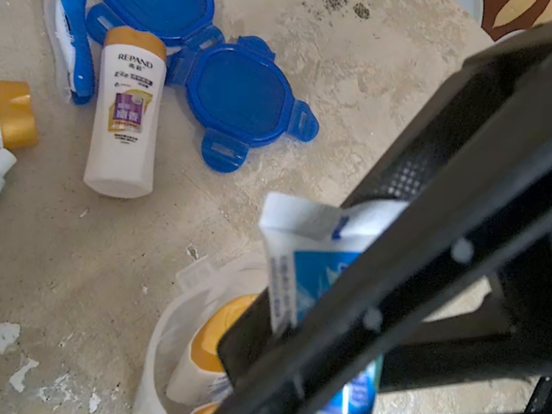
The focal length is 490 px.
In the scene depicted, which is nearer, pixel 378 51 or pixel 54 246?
pixel 54 246

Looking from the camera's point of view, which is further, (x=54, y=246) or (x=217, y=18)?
(x=217, y=18)

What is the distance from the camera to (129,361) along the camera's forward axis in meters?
0.296

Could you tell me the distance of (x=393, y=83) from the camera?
468 mm

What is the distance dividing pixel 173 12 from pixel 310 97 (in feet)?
0.416

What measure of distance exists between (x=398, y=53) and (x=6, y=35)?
1.094 feet

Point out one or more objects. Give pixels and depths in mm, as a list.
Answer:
- white-and-blue toothpaste tube (300, 250): 85 mm

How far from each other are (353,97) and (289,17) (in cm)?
9.2

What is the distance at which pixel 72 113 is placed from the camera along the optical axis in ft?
1.150

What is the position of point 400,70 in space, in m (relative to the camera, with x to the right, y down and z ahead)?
(0.125, -0.126, 0.479)

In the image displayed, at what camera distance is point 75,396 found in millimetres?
282

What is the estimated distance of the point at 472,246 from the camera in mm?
62

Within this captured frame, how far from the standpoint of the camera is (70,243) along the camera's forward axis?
1.032 feet

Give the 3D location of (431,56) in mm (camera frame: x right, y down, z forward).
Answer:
(164, -146, 502)

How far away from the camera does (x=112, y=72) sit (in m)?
0.344

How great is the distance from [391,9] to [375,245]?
0.496 m

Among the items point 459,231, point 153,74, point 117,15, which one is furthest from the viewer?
point 117,15

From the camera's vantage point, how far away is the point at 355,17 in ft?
1.599
